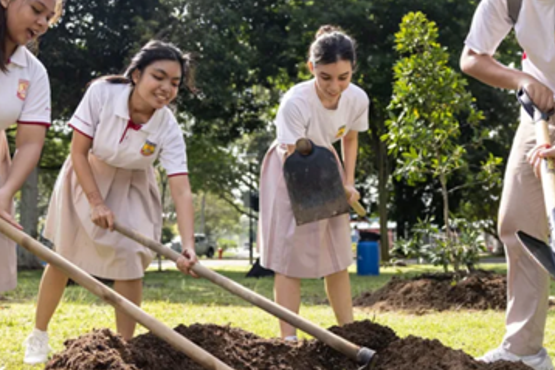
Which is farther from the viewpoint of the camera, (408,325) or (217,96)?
(217,96)

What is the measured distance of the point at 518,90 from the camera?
383 centimetres

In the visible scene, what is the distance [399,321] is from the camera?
711 cm

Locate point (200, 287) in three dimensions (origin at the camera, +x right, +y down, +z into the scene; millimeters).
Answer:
(-1136, 1509, 11863)

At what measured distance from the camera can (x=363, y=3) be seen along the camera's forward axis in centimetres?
1953

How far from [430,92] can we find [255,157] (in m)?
15.3

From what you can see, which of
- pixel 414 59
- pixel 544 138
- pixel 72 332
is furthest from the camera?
pixel 414 59

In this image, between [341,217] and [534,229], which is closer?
[534,229]

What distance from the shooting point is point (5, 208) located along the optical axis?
130 inches

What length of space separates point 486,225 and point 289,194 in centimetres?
569

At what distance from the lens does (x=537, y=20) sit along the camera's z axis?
3.66m

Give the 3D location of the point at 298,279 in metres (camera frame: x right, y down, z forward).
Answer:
(0.12, 0.56, 4.75)

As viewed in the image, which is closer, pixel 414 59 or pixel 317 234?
pixel 317 234

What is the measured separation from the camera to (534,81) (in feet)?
12.3

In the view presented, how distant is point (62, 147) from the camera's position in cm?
2402

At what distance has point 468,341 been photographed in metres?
5.54

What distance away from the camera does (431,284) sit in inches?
354

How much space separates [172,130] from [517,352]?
2.14m

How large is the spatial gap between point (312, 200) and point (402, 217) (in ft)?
75.2

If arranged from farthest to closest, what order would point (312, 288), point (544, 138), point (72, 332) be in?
1. point (312, 288)
2. point (72, 332)
3. point (544, 138)

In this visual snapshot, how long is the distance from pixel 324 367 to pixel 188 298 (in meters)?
6.16

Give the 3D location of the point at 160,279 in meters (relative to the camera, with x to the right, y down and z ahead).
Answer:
(-2.11, 1.70, 14.44)

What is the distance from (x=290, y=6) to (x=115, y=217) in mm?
16384
